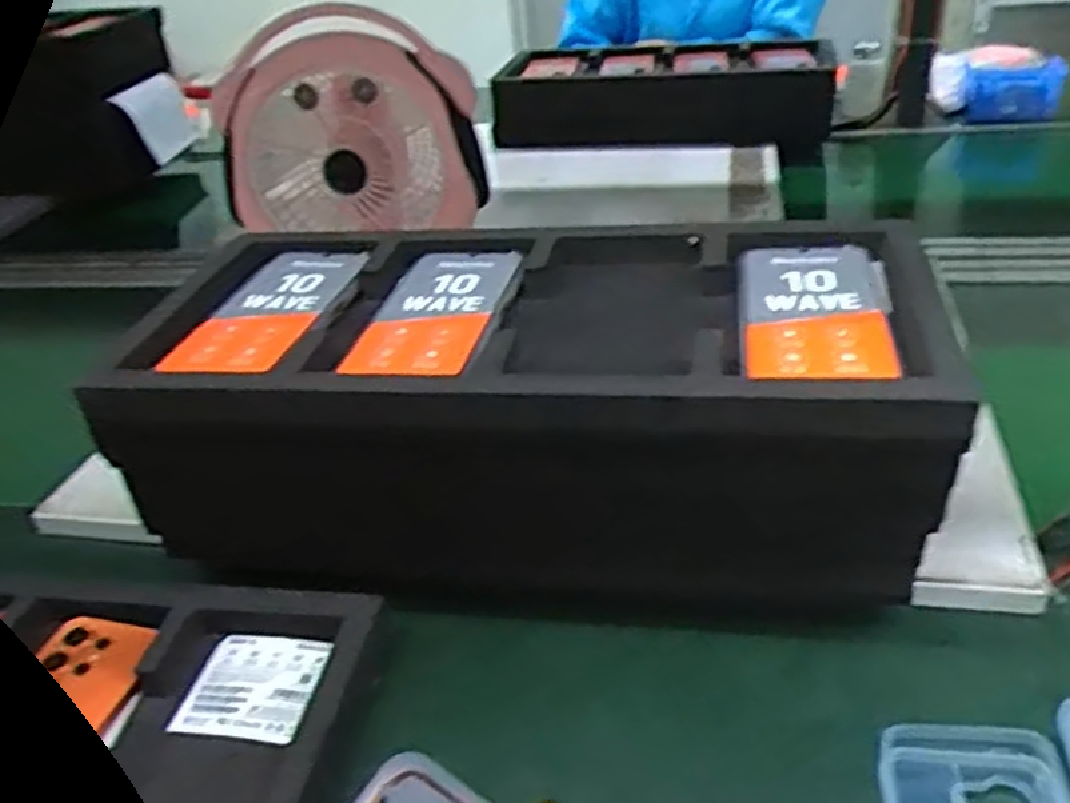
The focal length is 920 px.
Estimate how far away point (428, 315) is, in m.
0.58
